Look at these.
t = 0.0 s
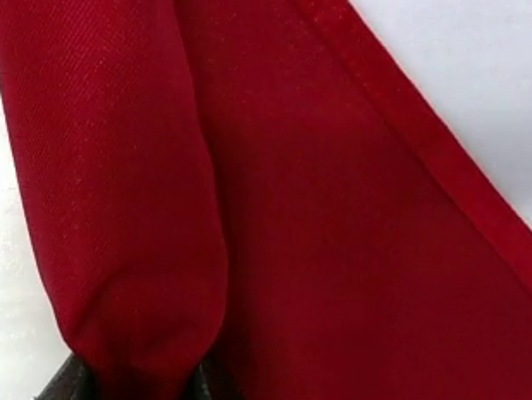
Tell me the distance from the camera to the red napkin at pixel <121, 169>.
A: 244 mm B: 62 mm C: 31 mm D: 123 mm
D
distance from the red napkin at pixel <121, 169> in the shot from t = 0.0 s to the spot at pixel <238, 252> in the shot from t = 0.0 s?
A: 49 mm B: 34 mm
B
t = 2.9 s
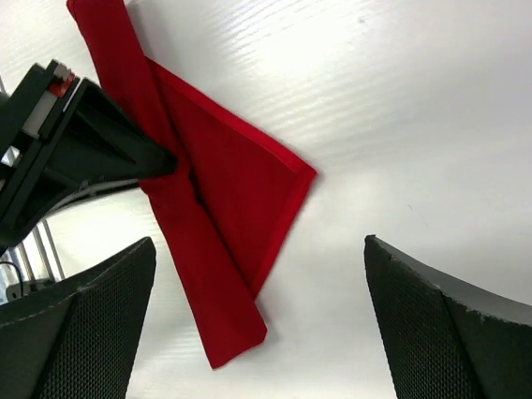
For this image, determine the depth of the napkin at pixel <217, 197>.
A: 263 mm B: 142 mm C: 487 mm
A
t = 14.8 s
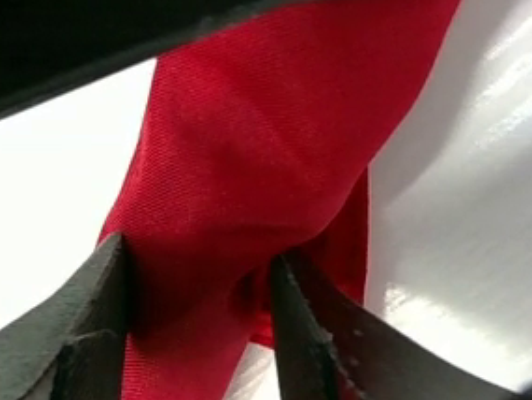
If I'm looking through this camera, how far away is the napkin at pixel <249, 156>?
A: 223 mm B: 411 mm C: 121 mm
C
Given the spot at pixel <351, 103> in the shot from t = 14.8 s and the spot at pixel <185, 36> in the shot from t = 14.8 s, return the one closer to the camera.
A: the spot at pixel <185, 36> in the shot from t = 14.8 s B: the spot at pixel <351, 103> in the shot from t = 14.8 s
A
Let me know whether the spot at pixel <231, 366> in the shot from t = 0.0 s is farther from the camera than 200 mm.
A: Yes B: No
B
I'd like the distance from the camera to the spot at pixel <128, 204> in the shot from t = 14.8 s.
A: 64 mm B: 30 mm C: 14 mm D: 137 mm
D
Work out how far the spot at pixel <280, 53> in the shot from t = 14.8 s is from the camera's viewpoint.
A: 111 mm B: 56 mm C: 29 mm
A
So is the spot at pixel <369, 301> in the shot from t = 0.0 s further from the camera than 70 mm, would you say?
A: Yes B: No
A
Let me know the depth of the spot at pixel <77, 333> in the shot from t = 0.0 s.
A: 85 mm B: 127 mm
B
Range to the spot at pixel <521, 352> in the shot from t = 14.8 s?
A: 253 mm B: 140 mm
B
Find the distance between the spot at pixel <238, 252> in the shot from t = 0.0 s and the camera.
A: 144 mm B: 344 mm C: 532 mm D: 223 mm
A
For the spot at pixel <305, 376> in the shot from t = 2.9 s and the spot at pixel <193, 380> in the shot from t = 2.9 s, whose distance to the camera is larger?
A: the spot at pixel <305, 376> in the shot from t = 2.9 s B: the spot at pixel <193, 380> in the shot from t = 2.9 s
B
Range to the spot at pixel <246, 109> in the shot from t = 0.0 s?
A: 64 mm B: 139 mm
B
